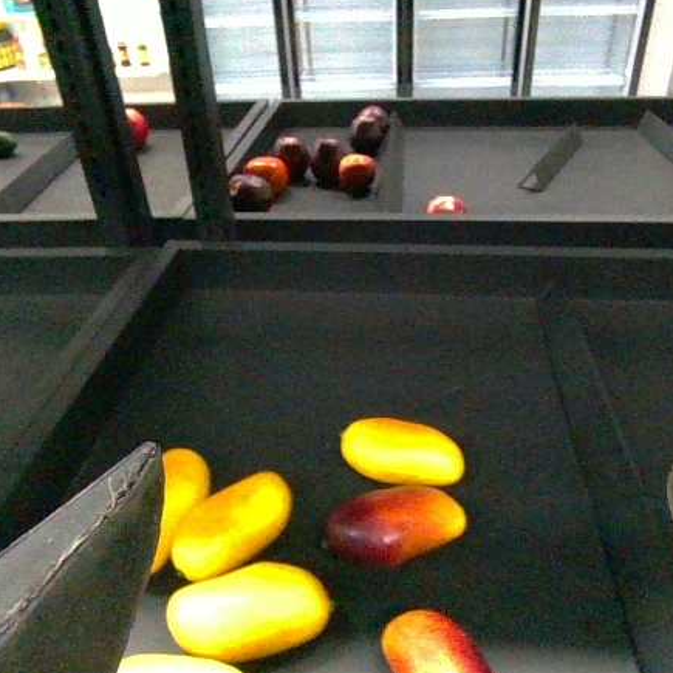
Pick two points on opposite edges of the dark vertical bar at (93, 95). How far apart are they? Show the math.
Real size ~ 7.3 cm
Edge pixels: (64, 104), (118, 88)
Apparent size = sqrt((118 - 64)**2 + (104 - 88)**2) = 56 px
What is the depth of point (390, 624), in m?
0.44
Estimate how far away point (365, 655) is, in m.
0.45
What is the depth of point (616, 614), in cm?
48.2
